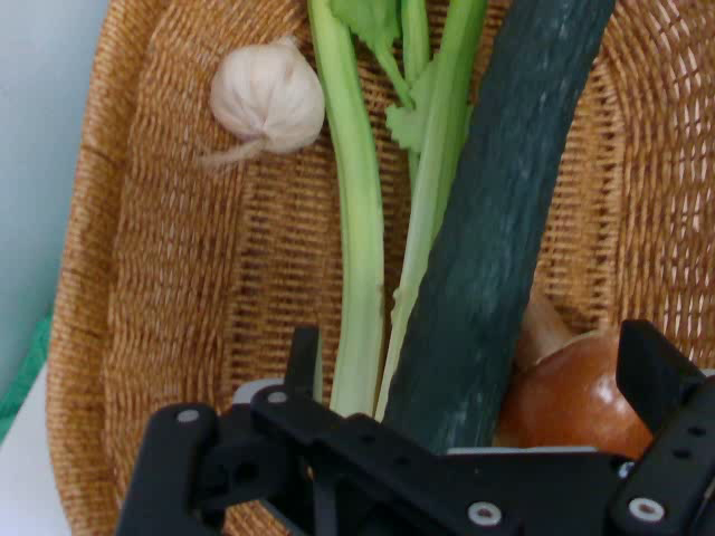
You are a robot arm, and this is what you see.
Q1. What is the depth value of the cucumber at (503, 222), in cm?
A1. 22.5 centimeters

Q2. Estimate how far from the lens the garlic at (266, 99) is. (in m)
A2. 0.275 meters

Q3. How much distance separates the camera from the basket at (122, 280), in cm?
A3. 28.1 centimeters

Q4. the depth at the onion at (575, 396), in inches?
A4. 8.4 inches

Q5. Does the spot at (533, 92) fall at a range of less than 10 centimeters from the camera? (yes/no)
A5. no

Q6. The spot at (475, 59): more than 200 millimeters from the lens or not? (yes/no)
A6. yes

